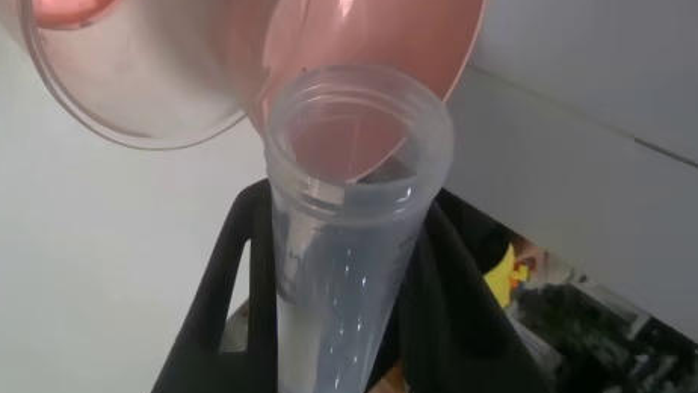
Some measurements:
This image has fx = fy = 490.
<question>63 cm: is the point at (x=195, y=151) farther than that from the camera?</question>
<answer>no</answer>
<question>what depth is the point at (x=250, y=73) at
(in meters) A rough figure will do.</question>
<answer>Around 0.21 m.</answer>
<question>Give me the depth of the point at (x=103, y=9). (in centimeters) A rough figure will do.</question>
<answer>Approximately 20 cm.</answer>
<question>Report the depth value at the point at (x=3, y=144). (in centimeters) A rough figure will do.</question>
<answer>Its depth is about 20 cm.</answer>
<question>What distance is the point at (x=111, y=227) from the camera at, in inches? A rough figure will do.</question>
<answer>10 in or so.</answer>
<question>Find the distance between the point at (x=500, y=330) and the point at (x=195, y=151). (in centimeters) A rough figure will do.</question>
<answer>About 23 cm apart.</answer>
